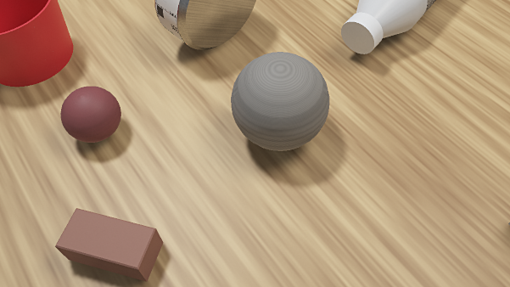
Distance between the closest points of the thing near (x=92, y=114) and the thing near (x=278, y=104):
8.0 cm
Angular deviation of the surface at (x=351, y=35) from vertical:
0°
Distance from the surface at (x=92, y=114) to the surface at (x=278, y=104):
12.7 cm
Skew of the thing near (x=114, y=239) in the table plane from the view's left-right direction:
16°
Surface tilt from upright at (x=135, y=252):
90°
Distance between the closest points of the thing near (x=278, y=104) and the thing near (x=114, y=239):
8.0 cm
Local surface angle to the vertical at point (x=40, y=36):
5°
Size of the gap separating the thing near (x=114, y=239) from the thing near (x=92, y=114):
5.3 cm
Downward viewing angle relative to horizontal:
57°
